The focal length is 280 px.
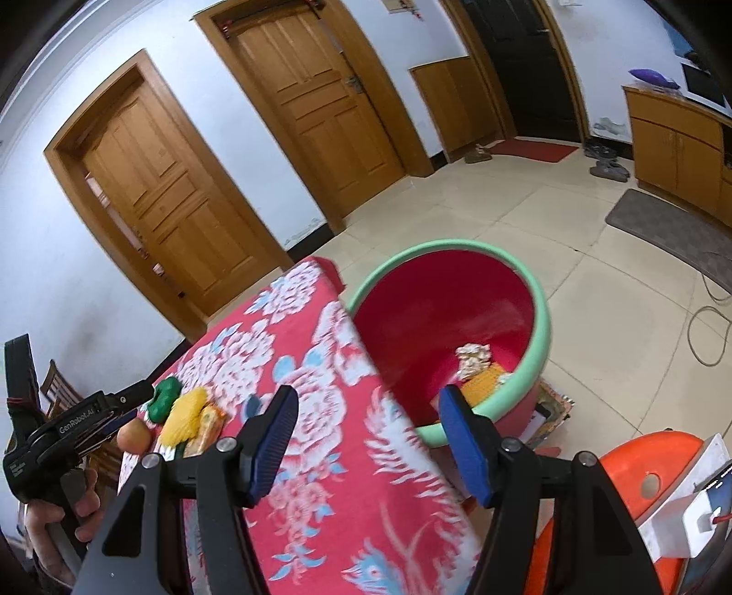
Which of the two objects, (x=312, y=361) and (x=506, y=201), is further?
(x=506, y=201)

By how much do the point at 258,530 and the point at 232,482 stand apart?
187mm

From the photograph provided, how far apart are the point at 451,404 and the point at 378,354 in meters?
0.312

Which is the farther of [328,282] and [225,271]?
[225,271]

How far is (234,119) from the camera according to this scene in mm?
1261

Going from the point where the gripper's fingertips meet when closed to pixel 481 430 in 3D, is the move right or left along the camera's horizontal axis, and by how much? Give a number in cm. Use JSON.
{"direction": "right", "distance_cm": 3.4}

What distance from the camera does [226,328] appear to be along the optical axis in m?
0.460

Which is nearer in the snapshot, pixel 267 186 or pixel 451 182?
pixel 267 186

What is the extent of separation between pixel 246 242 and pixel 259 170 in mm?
570

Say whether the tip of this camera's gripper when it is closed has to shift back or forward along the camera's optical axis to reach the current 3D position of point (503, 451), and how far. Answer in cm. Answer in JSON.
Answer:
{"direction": "back", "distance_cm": 6.4}

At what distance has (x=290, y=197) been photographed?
1.681m

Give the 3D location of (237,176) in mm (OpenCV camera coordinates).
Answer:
(-807, -882, 1461)

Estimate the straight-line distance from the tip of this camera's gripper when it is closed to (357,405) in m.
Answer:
0.107

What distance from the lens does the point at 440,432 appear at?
0.643 feet

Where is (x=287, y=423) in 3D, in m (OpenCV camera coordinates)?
(-0.029, 0.039, 0.097)

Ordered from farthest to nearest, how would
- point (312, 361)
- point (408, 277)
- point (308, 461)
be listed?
point (408, 277) → point (312, 361) → point (308, 461)

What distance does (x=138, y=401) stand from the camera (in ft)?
0.560

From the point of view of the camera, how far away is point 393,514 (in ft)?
0.499

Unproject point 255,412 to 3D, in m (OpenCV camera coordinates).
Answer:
(-0.120, 0.101, 0.272)

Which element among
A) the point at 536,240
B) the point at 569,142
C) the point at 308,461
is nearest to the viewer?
the point at 308,461

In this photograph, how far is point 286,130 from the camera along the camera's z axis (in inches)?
63.21

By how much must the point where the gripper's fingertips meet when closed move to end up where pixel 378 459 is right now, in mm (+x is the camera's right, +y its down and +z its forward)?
(7, 66, 57)

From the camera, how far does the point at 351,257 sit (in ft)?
5.336

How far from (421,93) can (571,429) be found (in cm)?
229.1

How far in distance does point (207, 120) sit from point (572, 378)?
213.3 cm

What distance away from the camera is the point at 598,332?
638 mm

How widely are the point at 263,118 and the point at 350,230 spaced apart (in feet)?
3.270
